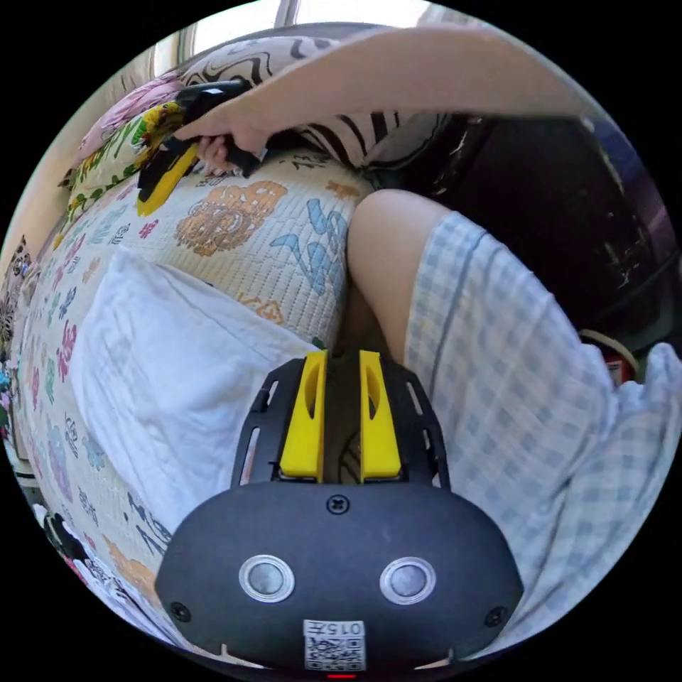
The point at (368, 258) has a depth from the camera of 27 cm.
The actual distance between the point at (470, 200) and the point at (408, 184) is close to 14 cm.
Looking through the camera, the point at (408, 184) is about 33 cm away.
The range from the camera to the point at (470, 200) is 27 cm.
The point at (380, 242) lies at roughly 26 cm from the camera.
